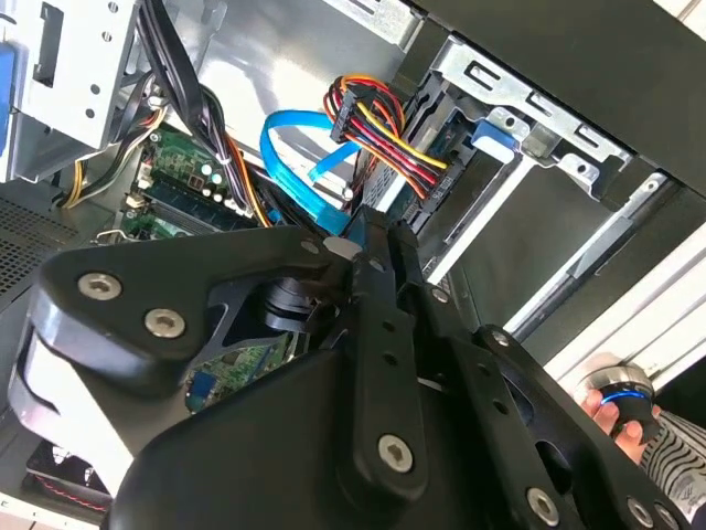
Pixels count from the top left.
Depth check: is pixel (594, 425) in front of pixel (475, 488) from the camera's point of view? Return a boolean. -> false
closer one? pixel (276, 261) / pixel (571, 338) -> pixel (276, 261)
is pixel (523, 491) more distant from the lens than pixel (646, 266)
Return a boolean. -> false
